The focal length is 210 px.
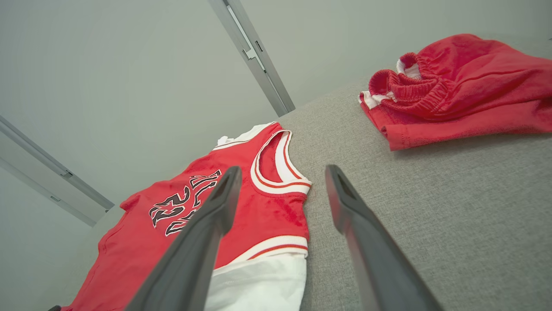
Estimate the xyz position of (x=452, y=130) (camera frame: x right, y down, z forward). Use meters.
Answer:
(0.149, -0.020, 0.176)

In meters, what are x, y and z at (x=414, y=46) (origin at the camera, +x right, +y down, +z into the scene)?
(0.405, -0.315, 0.614)

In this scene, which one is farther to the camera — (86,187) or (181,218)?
(86,187)

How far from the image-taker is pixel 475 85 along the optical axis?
0.170m

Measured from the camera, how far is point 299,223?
0.200 metres

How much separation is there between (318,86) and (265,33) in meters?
0.227

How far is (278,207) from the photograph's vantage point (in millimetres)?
224

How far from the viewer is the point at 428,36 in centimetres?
59.8

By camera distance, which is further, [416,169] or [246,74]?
[246,74]

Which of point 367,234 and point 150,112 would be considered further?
point 150,112

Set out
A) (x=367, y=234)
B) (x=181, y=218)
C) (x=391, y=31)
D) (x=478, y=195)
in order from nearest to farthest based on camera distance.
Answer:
(x=367, y=234) → (x=478, y=195) → (x=181, y=218) → (x=391, y=31)

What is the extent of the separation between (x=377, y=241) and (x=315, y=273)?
12.1 centimetres

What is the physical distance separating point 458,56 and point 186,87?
0.654m

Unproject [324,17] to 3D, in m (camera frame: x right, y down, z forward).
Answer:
(0.130, -0.373, 0.575)

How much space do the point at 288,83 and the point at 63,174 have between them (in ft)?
3.180

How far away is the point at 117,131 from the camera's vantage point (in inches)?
28.88

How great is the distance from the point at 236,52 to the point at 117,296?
59.7cm

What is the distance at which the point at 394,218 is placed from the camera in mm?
167

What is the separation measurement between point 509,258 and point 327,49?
24.49 inches

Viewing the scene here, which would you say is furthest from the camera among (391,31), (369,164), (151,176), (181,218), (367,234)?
(151,176)

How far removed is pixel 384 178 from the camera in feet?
0.645

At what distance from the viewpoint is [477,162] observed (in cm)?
16.5

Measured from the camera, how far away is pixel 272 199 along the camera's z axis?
23.5 cm
